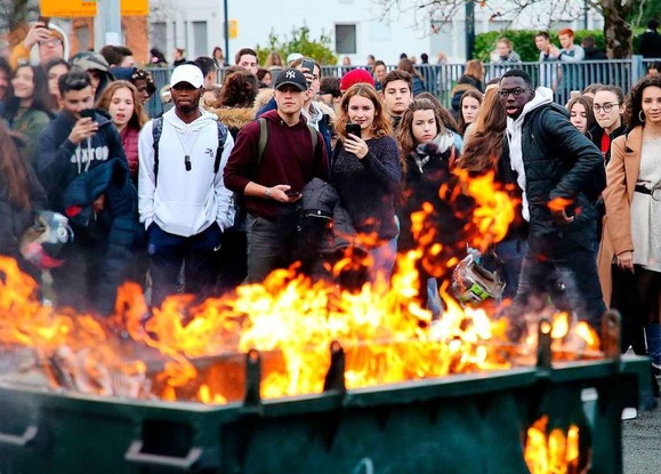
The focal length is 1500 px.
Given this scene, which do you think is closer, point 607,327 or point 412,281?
point 607,327

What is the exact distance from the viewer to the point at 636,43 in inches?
1397

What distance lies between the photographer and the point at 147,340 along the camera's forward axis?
5.39m

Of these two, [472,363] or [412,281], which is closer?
[472,363]

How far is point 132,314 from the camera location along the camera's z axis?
6600 millimetres

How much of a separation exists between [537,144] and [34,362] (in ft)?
14.7

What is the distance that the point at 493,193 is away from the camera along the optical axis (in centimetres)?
937

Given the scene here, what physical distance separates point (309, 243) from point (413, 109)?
4.85 ft

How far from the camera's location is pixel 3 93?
321 inches

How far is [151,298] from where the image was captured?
9454 mm

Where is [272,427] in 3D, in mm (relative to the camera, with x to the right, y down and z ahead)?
(-165, 542, 4254)

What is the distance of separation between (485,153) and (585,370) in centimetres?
458

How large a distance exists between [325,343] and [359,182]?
3754 millimetres

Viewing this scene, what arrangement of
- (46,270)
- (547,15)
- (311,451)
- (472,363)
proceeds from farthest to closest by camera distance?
(547,15) > (46,270) > (472,363) > (311,451)

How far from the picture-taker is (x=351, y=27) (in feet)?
184

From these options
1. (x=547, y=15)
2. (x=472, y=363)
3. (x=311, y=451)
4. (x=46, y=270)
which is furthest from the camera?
(x=547, y=15)

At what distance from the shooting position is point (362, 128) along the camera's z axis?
9.33 metres

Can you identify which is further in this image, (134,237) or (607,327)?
(134,237)

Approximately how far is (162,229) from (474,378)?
15.7ft

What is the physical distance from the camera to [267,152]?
8950mm

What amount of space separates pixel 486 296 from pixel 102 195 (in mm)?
2439

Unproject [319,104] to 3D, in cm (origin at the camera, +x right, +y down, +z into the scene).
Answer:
(-8, -93, 1047)

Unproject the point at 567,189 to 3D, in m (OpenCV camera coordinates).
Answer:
(1.35, -0.27, 8.53)
